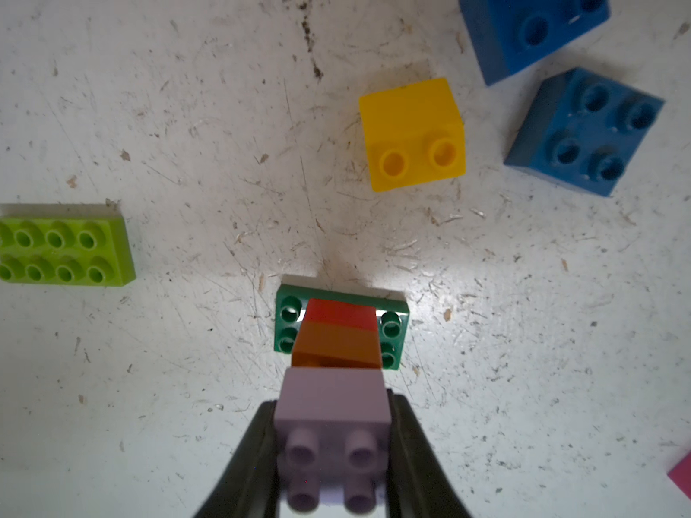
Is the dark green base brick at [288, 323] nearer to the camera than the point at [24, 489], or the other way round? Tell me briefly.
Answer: The dark green base brick at [288, 323] is nearer.
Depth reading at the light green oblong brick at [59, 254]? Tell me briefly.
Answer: Close to 13.5 cm.
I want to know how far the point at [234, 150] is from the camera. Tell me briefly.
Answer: I'd estimate 12.9 cm.
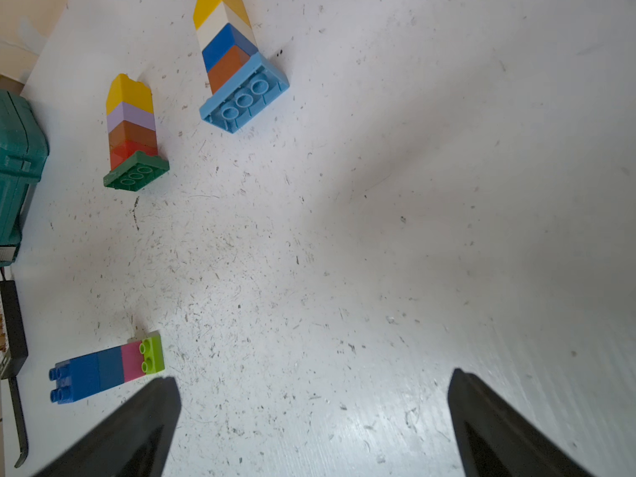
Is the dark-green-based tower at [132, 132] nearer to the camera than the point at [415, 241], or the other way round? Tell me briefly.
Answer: The point at [415, 241] is nearer.
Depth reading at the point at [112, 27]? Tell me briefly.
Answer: Close to 36.2 cm.
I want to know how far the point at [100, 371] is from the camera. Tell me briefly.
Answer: I'd estimate 23.7 cm.
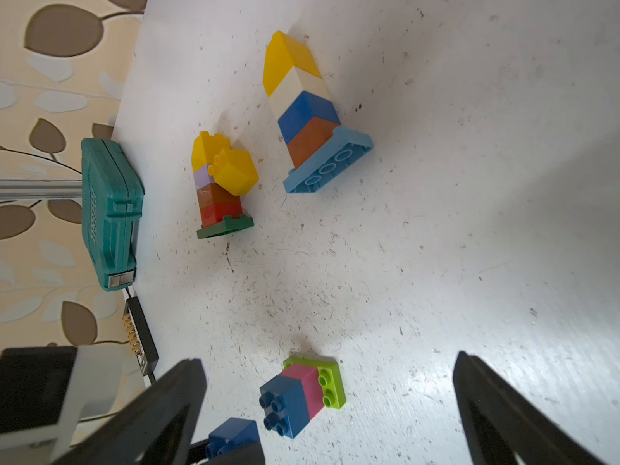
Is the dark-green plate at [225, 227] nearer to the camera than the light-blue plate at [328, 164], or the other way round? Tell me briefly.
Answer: The light-blue plate is nearer.
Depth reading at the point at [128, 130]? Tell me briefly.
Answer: Close to 52.2 cm.
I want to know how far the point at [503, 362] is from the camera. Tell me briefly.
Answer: I'd estimate 14.2 cm.
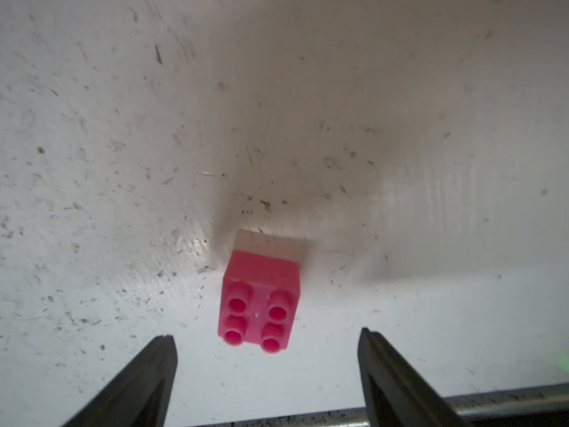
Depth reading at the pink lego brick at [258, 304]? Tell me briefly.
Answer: Close to 10.4 cm.
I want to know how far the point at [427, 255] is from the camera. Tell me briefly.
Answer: I'd estimate 12.1 cm.
